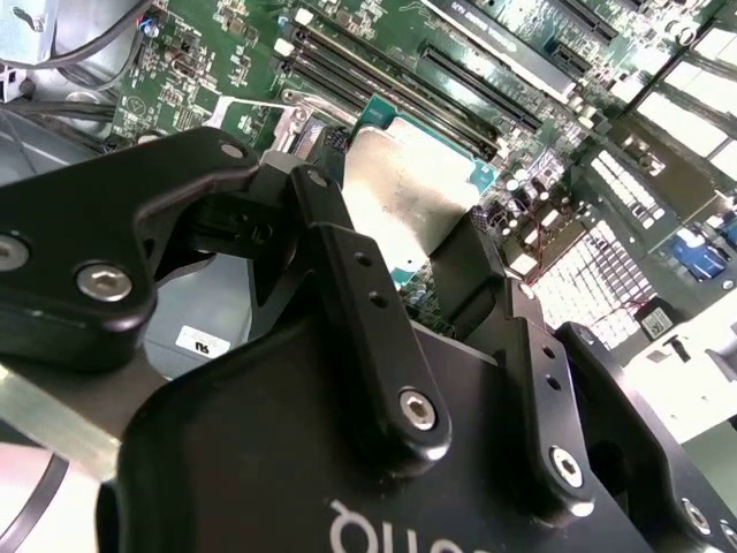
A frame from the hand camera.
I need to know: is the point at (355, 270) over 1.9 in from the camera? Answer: Yes.
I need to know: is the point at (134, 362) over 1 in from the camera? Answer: Yes.
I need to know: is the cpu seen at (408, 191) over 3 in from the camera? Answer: Yes.
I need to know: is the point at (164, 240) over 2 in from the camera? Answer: Yes.
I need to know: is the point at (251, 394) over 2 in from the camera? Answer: Yes.
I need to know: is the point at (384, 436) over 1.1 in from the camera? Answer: Yes.
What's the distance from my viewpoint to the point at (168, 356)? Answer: Approx. 10.1 in.
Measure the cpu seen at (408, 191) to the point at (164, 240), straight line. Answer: Approx. 3.2 in.
